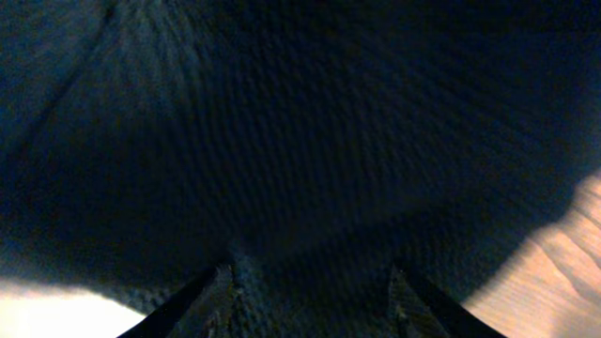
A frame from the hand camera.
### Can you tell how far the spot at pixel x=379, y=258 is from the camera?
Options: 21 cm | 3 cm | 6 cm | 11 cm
11 cm

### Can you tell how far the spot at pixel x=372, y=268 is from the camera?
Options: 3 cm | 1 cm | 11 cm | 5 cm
11 cm

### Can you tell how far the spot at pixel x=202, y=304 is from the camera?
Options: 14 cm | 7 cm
7 cm

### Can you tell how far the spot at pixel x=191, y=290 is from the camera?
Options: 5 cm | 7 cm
7 cm

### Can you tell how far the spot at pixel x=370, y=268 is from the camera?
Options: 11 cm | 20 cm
11 cm

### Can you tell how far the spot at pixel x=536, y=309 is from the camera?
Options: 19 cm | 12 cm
19 cm

